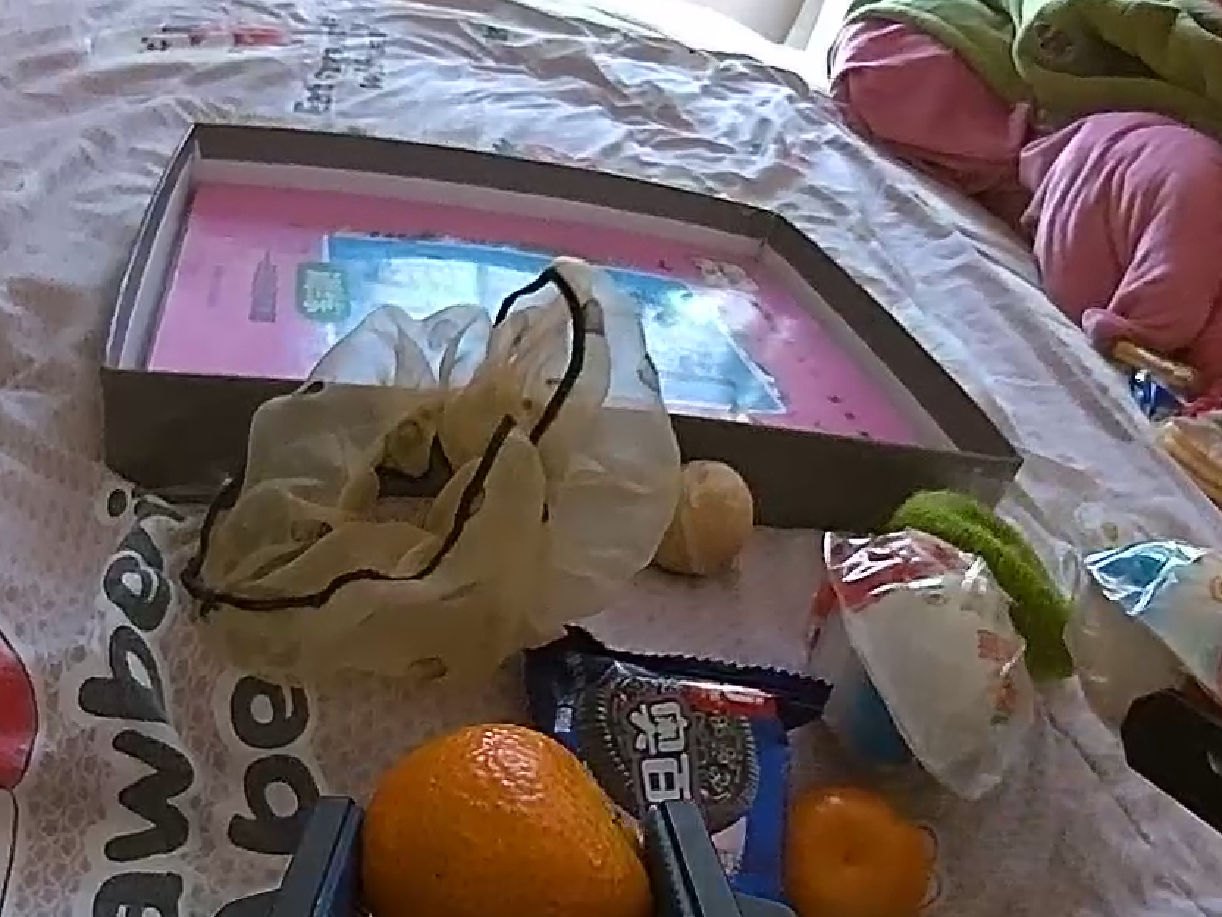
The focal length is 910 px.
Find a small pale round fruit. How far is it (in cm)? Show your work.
Pixel: (708, 516)
Endpoints: (693, 576), (729, 466)
Size in pixels = sqrt((729 - 693)**2 + (576 - 466)**2) = 116 px
Real size ~ 3.2 cm
Distance from the camera = focal length * real size / size in pixels = 910 * 3.2 / 116 = 25.1 cm
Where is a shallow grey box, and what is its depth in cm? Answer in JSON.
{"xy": [884, 450], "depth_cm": 26.9}
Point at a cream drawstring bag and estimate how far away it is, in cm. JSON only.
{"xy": [444, 494], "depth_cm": 18.5}
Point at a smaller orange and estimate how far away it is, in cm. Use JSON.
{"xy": [855, 861], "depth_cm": 16.9}
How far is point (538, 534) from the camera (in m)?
0.177
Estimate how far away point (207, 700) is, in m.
0.177
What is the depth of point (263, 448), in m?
0.194
